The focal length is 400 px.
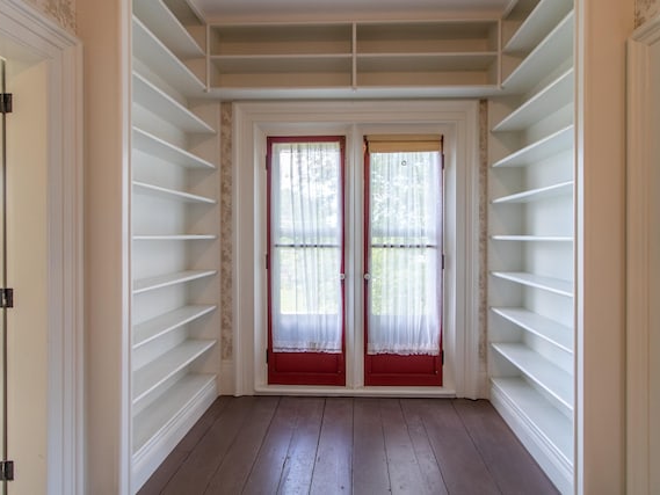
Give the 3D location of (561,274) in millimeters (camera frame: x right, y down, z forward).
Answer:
(1437, 166, 2537)

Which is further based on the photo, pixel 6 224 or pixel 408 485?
pixel 408 485

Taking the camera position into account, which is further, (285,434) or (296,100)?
(296,100)

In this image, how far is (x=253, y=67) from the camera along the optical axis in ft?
9.99

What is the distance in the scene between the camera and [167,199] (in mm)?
2771

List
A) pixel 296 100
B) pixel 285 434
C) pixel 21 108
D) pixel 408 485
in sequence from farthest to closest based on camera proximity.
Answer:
pixel 296 100 > pixel 285 434 > pixel 408 485 > pixel 21 108

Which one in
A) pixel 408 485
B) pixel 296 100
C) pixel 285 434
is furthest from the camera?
pixel 296 100

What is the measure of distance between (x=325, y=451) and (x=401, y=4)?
2.91 m

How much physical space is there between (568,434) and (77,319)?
2581 millimetres

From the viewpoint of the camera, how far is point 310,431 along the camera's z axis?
2.62m

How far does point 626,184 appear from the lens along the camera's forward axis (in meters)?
1.74

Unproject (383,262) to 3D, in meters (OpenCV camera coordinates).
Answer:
(0.43, 0.12, 3.24)

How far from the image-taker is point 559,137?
7.16 feet

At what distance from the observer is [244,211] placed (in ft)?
10.4

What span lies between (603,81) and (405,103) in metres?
1.55

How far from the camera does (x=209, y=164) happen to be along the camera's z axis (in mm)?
2961

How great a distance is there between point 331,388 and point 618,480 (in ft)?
6.30

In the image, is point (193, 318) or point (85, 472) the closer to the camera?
point (85, 472)

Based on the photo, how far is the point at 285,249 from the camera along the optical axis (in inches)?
129

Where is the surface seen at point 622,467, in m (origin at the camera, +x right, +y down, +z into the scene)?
(1.24, 0.94, 1.75)

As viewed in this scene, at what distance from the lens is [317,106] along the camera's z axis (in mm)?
3117

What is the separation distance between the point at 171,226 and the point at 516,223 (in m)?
2.59

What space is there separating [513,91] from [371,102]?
1019 mm
